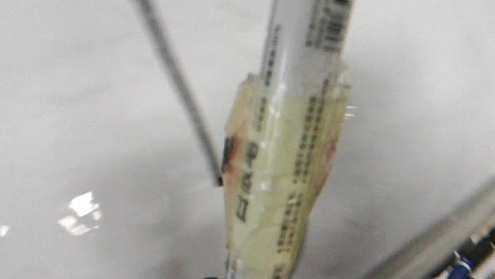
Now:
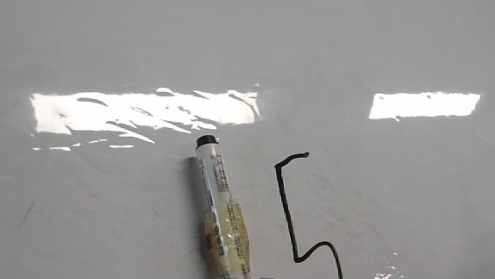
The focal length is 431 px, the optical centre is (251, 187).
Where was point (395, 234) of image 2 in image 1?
[385, 104]
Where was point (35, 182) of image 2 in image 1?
out of view
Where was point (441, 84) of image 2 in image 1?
out of view
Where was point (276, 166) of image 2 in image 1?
out of view
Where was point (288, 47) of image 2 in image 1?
out of view
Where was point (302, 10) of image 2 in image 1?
out of view
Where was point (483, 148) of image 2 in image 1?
out of view
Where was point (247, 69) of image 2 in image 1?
out of view
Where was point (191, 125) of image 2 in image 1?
out of view
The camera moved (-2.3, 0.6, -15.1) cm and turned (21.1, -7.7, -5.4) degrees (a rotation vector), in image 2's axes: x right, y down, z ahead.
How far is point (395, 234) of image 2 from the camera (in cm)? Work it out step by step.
Same point in image 1: (385, 104)
Lens distortion: small
With the camera's turn undone = (385, 104) rotated by (-21.1, 7.7, 5.4) degrees = (453, 281)
Parallax in x = 453 - 395 = 58 px
Pixels from centre = 453 - 251 = 202 px
Depth = (focal length * move right - pixels from centre * move ahead) / parallax = (431 * (-2.3) - 202 * (-15.1)) / 58 = (-991.3 - (-3050.2)) / 58 = 2058.9 / 58 = 35.5 cm
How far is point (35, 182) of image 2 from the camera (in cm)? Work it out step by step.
Same point in image 1: out of view, so can't triangulate
Depth by eye ≈ 23.7 cm
